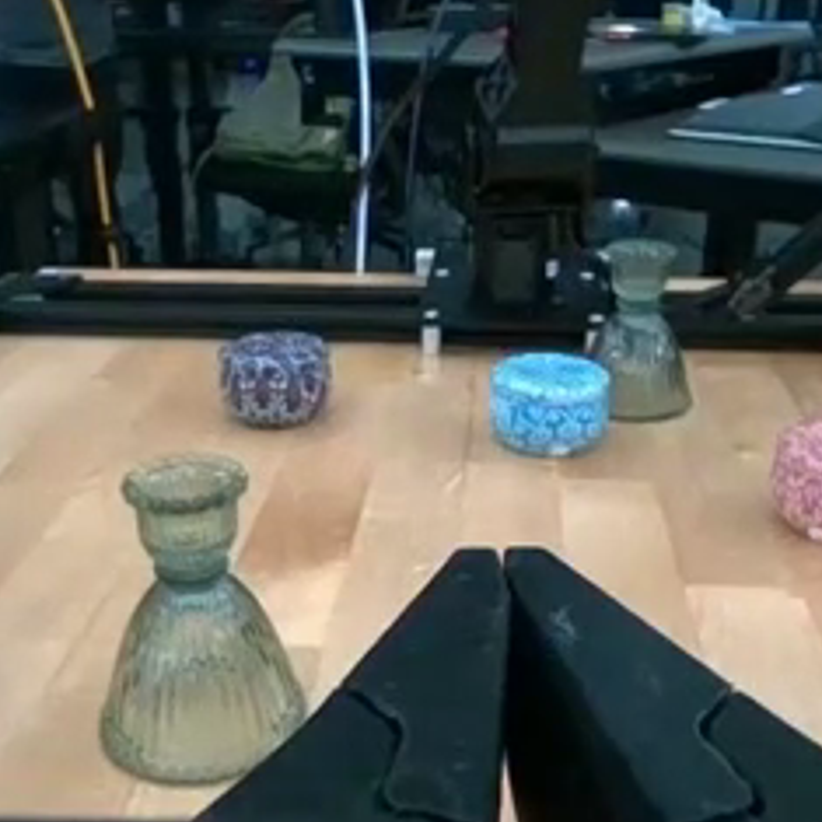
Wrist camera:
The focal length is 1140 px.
Input: Which side of the image would the blue holder at pixel (554, 386) move toward on its way to the speckled purple holder at pixel (274, 358), the left or the right?
Output: left
Input: Would the speckled purple holder at pixel (274, 358) be too wide to fit between fingers spread 10 cm apart? Yes or no?
Output: no
Input: Is the width of the blue holder at pixel (554, 386) under 9.2 cm? Yes or no?
Output: yes
